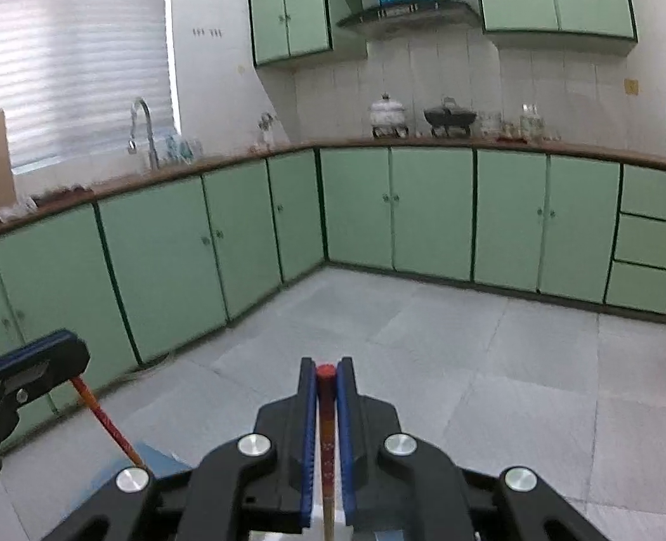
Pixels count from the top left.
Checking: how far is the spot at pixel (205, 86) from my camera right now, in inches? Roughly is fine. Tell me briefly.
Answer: Maybe 82 inches.
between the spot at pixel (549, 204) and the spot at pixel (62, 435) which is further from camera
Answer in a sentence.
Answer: I'd go with the spot at pixel (549, 204).
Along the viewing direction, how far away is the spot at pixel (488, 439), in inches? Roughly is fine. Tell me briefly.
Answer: 41 inches, roughly.
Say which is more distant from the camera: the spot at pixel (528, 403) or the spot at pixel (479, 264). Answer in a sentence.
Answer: The spot at pixel (479, 264) is further away.
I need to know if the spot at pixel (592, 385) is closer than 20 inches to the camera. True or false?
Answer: False.
